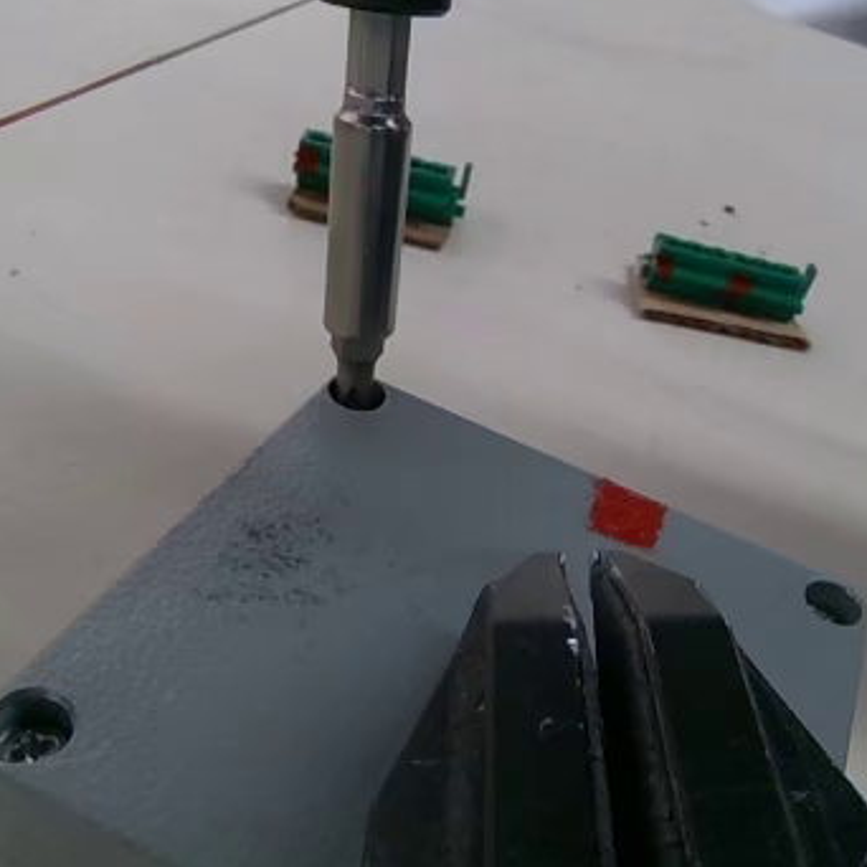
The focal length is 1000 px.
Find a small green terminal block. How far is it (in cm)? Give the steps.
Location: (711, 277)
Endpoints: (639, 261), (806, 296)
Span in pixels = sqrt((806 - 639)^2 + (296 - 261)^2) = 171 px
Actual span ≈ 5.0 cm
Distance from the camera = focal length * actual span / span in pixels = 1000 * 5.0 / 171 = 29.2 cm
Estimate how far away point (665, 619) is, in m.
0.08
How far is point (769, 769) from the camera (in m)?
0.07
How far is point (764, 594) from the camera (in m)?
0.12
